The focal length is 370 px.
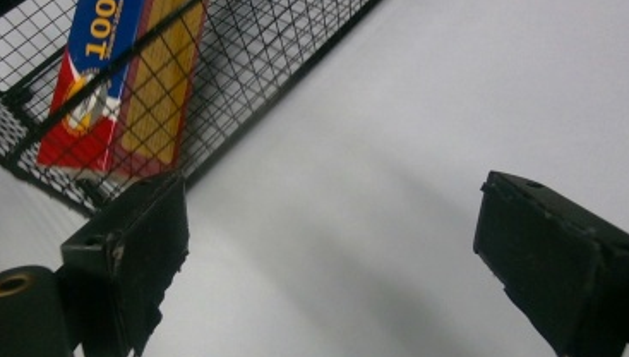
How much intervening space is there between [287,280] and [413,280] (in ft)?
0.22

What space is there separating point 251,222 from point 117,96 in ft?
0.33

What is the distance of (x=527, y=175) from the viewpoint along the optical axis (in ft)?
0.70

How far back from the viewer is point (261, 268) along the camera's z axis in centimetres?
20.9

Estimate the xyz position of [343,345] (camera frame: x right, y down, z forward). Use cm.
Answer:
(1.4, 8.3, 18.7)

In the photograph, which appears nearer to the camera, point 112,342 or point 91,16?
point 112,342

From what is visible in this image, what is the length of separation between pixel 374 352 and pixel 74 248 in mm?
160

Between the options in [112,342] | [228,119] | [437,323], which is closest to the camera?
[112,342]

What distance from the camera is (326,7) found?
0.29 meters

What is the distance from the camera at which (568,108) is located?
0.23 metres

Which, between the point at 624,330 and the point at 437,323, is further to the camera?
the point at 437,323

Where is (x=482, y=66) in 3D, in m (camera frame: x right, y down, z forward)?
(0.111, -0.075, 0.253)

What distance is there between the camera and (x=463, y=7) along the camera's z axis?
27.9 cm

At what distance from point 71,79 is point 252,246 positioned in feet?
0.44

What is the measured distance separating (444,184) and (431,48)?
0.10m

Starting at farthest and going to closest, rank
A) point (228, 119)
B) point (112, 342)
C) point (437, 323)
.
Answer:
point (228, 119), point (437, 323), point (112, 342)

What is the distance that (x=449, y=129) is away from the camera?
0.769ft

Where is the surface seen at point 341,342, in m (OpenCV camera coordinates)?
(0.013, 0.082, 0.188)

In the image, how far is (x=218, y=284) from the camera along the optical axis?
208 millimetres

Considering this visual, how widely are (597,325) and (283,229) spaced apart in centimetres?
16.6

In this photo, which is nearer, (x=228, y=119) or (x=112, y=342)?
(x=112, y=342)

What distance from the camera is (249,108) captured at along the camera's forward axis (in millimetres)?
260

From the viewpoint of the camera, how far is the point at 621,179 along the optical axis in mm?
208
